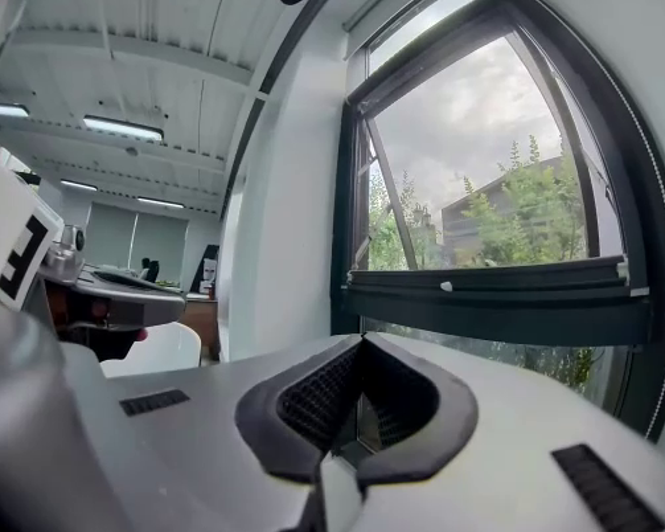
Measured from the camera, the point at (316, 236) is 64 cm away.
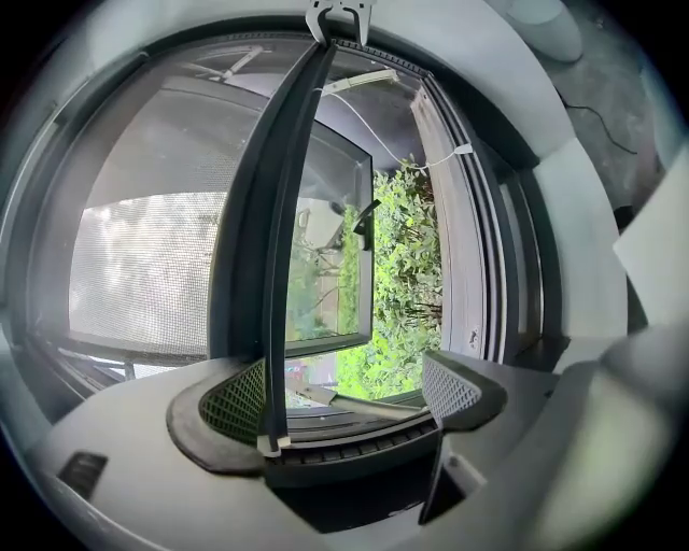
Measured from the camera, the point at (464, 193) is 19 cm away.
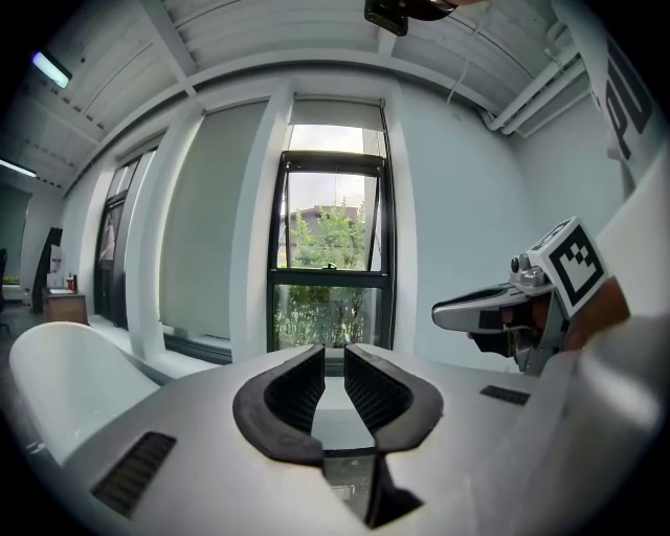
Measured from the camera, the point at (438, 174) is 73 cm away.
